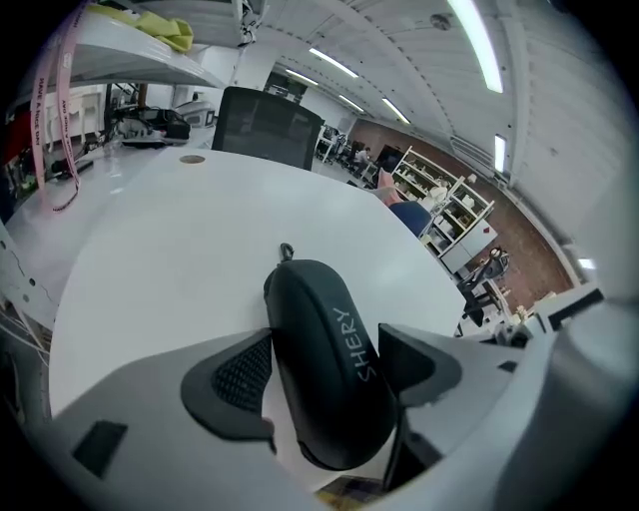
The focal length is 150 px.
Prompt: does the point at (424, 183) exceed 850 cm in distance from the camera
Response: No.

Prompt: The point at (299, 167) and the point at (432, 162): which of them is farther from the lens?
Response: The point at (432, 162) sits farther back.

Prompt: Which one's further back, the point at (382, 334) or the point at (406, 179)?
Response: The point at (406, 179) is the more distant one.

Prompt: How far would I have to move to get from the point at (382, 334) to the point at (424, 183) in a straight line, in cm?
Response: That's roughly 510 cm.

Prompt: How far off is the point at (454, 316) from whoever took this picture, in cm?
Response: Close to 29 cm.

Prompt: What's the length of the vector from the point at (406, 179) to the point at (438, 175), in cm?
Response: My estimate is 96 cm.

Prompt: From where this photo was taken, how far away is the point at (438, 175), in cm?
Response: The depth is 333 cm.

